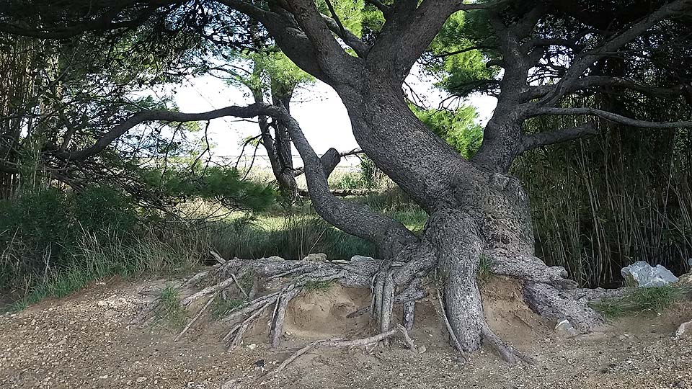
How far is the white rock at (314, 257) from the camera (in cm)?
410.9
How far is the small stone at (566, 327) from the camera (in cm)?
282.0
